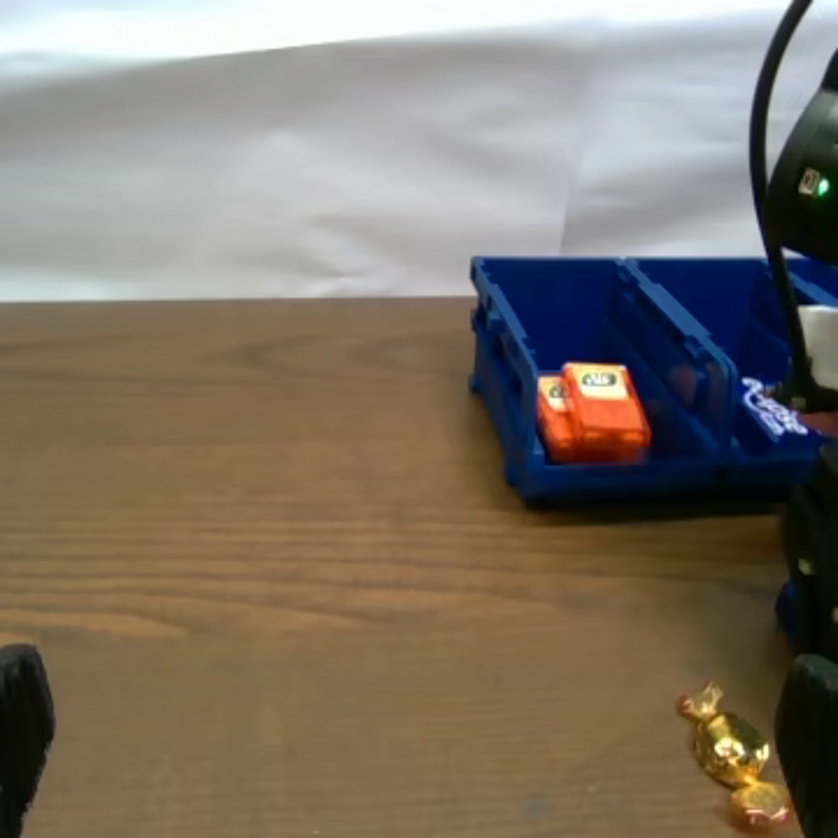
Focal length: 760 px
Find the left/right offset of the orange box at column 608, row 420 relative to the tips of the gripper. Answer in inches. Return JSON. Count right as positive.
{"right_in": 3.5}
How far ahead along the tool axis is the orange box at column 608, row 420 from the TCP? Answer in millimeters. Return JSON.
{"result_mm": 280}
